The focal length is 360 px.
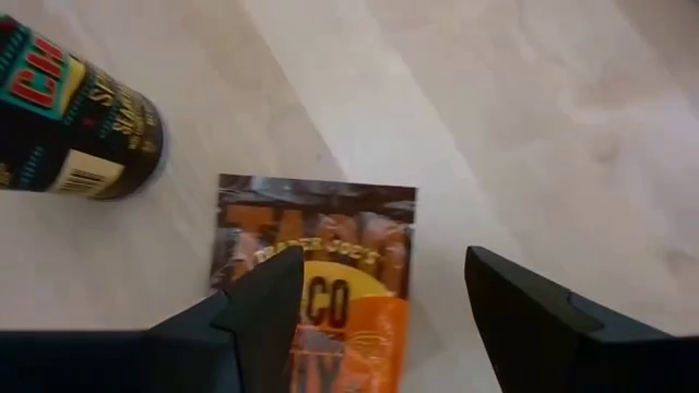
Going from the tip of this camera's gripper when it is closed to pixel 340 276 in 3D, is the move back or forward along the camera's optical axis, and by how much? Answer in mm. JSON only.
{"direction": "forward", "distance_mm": 31}

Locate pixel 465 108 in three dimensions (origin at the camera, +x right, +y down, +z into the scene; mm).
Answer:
(48, -38, 148)

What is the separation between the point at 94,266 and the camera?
14.4 centimetres

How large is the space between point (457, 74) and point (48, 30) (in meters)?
0.182

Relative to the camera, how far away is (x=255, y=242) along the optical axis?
0.471 ft

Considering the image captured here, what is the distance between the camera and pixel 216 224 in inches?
5.70

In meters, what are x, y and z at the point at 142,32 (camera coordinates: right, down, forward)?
(-0.093, -0.074, 0.155)

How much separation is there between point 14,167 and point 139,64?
3.13 inches

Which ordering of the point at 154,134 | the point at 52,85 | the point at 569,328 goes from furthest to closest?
the point at 154,134 > the point at 52,85 > the point at 569,328

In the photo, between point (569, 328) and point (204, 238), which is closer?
point (569, 328)

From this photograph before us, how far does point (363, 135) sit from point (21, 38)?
0.107m

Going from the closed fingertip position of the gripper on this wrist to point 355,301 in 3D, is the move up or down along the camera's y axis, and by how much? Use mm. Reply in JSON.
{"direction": "down", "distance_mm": 22}

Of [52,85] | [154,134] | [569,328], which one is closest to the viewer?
[569,328]

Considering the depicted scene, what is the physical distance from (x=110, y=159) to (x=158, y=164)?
0.081 ft

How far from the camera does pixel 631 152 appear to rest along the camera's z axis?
0.476 ft

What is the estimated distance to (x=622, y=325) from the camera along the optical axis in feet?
0.196

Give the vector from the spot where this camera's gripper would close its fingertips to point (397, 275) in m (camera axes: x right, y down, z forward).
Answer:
(0.008, 0.012, 0.031)

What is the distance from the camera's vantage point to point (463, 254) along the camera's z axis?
0.141 metres

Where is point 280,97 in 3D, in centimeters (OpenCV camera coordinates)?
(-3.0, -4.3, 15.1)

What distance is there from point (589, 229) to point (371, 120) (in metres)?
0.099

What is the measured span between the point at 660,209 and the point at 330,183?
0.135m

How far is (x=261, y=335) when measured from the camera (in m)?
0.069

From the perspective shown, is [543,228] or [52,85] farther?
[543,228]

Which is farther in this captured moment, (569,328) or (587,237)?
(587,237)

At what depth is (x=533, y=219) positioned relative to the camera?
0.143 meters

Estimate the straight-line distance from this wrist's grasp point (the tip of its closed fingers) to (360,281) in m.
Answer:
0.035

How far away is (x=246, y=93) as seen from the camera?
0.151 metres
